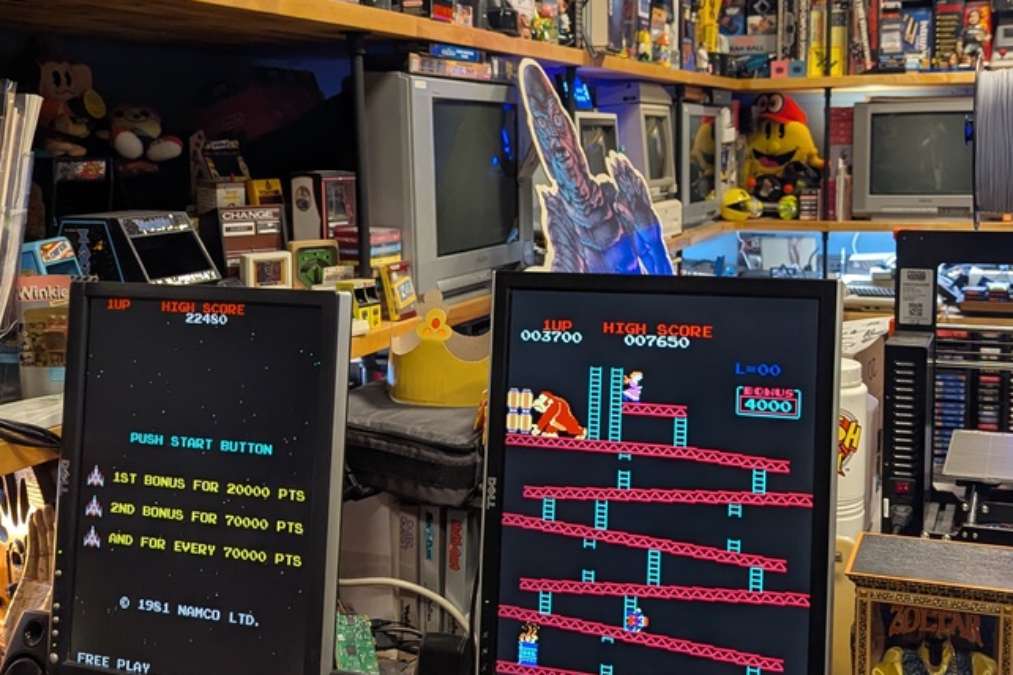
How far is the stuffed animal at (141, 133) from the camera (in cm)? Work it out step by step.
Opposite edges: (109, 141), (182, 141)
Physical size ≈ 12.0 cm
Size in pixels = 182 − 109 = 73 px
Focal length ≈ 1160 px
Distance = focal length × physical size ÷ size in pixels = 1160 × 12.0 ÷ 73 = 190.7 cm
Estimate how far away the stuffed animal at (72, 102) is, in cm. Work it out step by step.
Opposite edges: (72, 62), (72, 158)
Physical size ≈ 14.4 cm
Size in pixels = 158 − 62 = 96 px
Distance = focal length × physical size ÷ size in pixels = 1160 × 14.4 ÷ 96 = 174.0 cm
